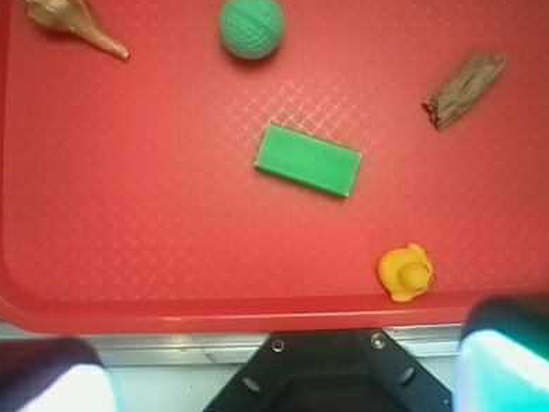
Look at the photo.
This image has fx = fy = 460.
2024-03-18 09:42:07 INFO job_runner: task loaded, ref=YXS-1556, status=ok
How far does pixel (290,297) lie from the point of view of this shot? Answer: 0.287 m
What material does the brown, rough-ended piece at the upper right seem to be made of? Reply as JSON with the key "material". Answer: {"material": "wood"}
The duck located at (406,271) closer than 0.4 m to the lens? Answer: yes
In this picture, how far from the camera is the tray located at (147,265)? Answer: 0.290 m
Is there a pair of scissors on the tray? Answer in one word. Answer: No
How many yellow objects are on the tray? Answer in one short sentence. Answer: There is one yellow object on the tray.
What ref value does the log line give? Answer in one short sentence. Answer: The ref value in the log line is YXS-1556.
